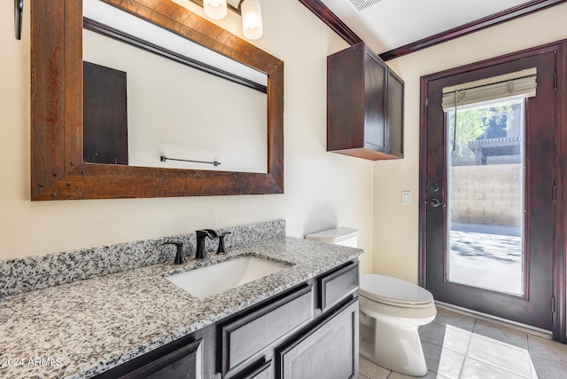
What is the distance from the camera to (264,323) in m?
0.79

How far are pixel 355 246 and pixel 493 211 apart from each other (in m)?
1.16

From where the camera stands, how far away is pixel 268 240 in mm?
1494

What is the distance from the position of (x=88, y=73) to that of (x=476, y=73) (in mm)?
2681

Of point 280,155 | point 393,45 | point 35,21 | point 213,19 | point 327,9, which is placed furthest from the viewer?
point 393,45

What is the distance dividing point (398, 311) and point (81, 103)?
1829mm

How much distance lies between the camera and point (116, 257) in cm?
95

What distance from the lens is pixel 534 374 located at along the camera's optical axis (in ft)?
5.06

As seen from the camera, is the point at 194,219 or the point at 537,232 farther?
the point at 537,232

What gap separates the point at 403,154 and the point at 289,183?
55.7 inches

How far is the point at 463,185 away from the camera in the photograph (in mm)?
2213

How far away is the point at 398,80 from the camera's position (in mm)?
2312

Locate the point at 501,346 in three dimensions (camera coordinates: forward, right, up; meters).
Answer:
(1.80, 1.52, -1.09)

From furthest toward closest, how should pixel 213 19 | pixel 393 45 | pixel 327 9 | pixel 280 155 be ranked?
pixel 393 45, pixel 327 9, pixel 280 155, pixel 213 19

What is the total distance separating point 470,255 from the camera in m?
2.20

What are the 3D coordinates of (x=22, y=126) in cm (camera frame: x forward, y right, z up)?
(79, -80, 19)

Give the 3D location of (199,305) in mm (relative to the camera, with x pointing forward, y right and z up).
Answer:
(686, -222, -307)

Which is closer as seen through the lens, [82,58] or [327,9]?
[82,58]

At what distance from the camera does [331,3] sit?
6.13ft

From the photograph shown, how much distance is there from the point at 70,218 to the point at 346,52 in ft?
6.12

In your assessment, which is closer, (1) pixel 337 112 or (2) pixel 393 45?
(1) pixel 337 112

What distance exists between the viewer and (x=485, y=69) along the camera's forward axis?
2127 mm

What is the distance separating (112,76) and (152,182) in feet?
1.37
